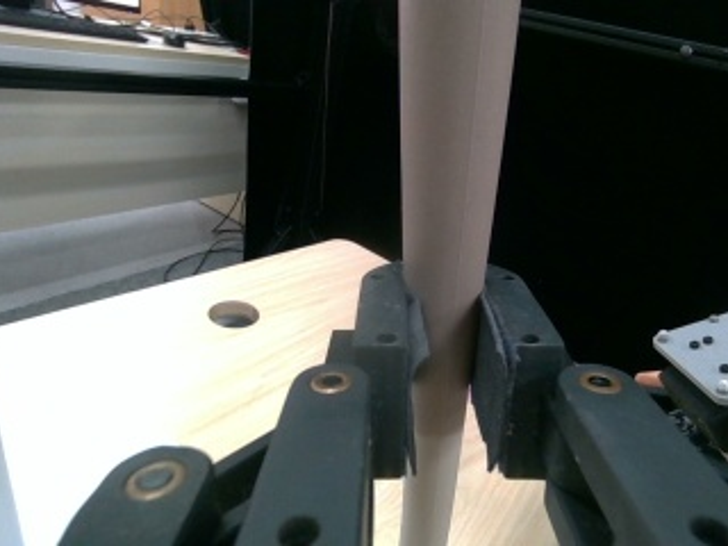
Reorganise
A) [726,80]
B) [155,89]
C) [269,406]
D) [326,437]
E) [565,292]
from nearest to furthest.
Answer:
[326,437]
[269,406]
[726,80]
[155,89]
[565,292]

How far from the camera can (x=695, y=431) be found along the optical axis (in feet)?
0.864

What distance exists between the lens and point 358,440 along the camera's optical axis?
60 mm

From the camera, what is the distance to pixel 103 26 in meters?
1.521

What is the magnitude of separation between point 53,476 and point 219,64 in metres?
1.532

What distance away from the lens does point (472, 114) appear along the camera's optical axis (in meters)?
0.073

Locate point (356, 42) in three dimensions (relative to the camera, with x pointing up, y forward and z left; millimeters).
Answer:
(650, 1391, 20)

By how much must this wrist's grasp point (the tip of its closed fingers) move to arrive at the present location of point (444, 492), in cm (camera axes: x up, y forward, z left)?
(-5.1, 1.7, -0.6)

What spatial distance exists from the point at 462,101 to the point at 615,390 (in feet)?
0.155

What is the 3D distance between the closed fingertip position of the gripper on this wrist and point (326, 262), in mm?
535

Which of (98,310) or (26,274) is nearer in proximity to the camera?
(98,310)

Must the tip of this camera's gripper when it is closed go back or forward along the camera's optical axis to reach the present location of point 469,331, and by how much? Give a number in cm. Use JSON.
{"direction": "back", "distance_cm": 1.8}

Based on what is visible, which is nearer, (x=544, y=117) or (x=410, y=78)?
(x=410, y=78)

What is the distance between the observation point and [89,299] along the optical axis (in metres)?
1.605

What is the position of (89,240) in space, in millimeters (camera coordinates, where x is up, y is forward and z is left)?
(117, 1800, 968)

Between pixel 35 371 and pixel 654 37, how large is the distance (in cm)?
114.5

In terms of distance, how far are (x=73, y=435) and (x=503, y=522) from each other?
30.4cm

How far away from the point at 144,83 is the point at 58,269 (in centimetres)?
89.2

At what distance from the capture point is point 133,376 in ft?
1.332

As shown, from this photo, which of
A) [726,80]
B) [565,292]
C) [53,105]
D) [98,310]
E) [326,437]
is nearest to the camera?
[326,437]

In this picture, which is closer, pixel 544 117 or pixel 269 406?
pixel 269 406

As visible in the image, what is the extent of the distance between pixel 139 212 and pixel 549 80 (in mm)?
1571

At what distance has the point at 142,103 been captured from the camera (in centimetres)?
150.7

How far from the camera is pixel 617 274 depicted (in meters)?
1.123

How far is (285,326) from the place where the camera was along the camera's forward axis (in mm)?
504

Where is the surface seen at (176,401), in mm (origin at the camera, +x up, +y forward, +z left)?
(-100, 390, 145)

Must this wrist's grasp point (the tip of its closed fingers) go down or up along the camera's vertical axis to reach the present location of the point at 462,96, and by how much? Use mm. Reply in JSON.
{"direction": "up", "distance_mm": 33}
